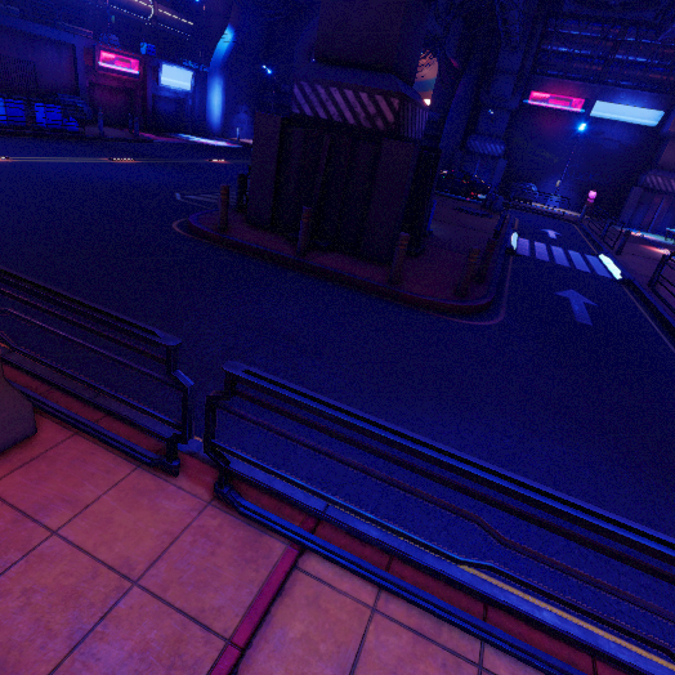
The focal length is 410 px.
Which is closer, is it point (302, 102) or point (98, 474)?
point (98, 474)

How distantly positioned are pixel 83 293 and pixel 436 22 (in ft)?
78.2

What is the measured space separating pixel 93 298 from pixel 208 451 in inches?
173

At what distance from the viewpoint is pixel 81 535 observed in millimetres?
2857

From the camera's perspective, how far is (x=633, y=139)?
3027 cm

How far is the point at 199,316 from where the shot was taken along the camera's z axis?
249 inches

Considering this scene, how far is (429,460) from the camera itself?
2304 millimetres

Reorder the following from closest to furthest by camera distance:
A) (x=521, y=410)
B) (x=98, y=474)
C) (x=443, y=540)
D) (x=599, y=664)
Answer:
(x=599, y=664) < (x=98, y=474) < (x=443, y=540) < (x=521, y=410)

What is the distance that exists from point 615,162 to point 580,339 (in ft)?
103

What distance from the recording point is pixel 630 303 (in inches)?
453

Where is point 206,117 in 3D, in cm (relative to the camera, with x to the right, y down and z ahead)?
(-1108, -1870, 3488)

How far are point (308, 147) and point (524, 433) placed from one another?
311 inches

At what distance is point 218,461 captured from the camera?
308 cm

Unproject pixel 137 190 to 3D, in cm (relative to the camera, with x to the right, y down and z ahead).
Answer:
(-630, -466, 1303)

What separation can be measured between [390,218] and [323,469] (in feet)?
22.7

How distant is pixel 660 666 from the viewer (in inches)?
107

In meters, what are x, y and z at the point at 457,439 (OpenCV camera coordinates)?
(1.40, 1.18, 4.76)

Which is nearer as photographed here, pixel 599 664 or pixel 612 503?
pixel 599 664

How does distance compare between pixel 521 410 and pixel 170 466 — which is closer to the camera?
pixel 170 466

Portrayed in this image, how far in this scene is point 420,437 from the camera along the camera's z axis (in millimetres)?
2349

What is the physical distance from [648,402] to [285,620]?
6484 millimetres

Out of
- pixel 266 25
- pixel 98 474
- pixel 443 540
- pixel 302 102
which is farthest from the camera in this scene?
pixel 266 25

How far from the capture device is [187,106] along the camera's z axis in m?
34.3
